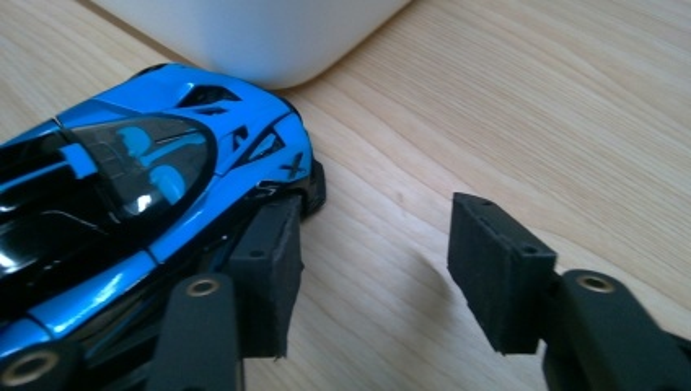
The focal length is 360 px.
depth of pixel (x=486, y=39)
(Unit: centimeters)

Close to 17.7 cm.

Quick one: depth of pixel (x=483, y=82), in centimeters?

16.0 cm, roughly.

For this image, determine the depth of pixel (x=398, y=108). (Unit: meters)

About 0.148 m.

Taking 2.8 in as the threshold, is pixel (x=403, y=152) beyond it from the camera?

yes

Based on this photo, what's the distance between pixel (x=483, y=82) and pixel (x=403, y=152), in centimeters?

My estimate is 5.9 cm.

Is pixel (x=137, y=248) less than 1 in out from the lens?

no

